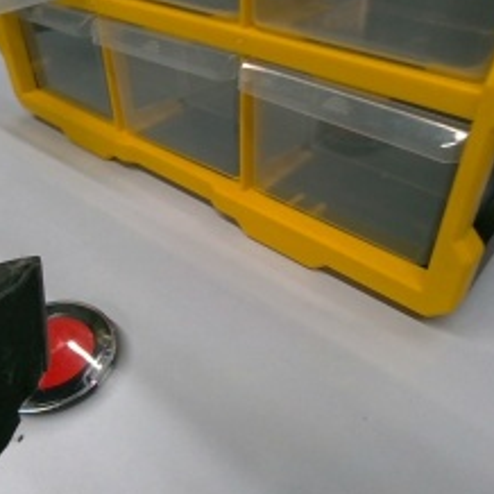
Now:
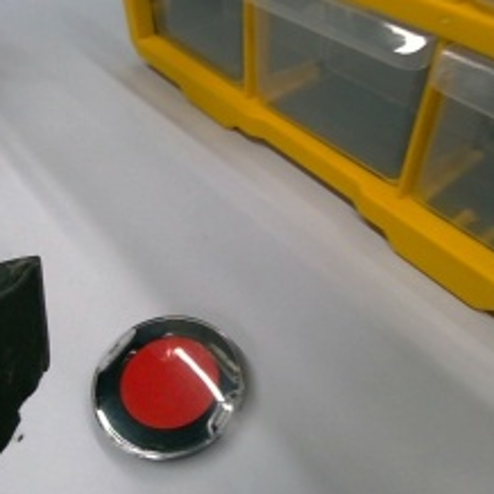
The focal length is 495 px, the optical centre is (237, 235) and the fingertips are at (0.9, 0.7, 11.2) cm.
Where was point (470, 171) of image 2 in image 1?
[301, 165]
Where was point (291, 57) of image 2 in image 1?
[153, 95]
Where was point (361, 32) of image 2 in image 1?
[188, 58]
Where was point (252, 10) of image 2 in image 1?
[110, 53]
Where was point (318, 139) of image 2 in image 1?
[178, 155]
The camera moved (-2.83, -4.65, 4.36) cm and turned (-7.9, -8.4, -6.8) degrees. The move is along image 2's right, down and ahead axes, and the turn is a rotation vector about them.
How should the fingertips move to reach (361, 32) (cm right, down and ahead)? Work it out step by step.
In image 1: (188, 58)
Lens distortion: small
With the camera's turn undone = (188, 58) rotated by (7.9, 8.4, 6.8) degrees = (287, -24)
Disparity in x = 287 - 361 = -74 px
Pixels from centre = 287 - 237 = 50 px
Depth = (focal length · move right - pixels from centre · move ahead) / disparity = (495 · (-2.83) - 50 · 4.36) / (-74) = (-1400.85 - 218) / (-74) = -1618.85 / (-74) = 21.9 cm
Right of the camera = (x - centre x) · depth / focal length = (361 - 237) · 21.9 / 495 = 5.5 cm
Down from the camera = (y - centre y) · depth / focal length = (32 - 235) · 21.9 / 495 = -9.0 cm
Offset = (right, down, depth) - fingertips = (5.5, -9.0, 21.9) - (0.9, 0.7, 11.2) = (4.6, -9.7, 10.7) cm
Is that point where the fingertips would close? no
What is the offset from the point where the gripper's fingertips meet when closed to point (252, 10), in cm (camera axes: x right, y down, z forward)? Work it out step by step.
In image 1: (110, 53)
Lens distortion: small
With the camera's turn undone = (110, 53) rotated by (7.9, 8.4, 6.8) degrees = (207, -34)
Disparity in x = 207 - 252 = -45 px
Pixels from centre = 207 - 237 = -30 px
Depth = (focal length · move right - pixels from centre · move ahead) / disparity = (495 · (-2.83) - (-30) · 4.36) / (-45) = (-1400.85 - (-130.8)) / (-45) = -1270.05 / (-45) = 28.2 cm
Right of the camera = (x - centre x) · depth / focal length = (252 - 237) · 28.2 / 495 = 0.9 cm
Down from the camera = (y - centre y) · depth / focal length = (10 - 235) · 28.2 / 495 = -12.8 cm
Offset = (right, down, depth) - fingertips = (0.9, -12.8, 28.2) - (0.9, 0.7, 11.2) = (0.0, -13.5, 17.0) cm
Is that point where the fingertips would close? no
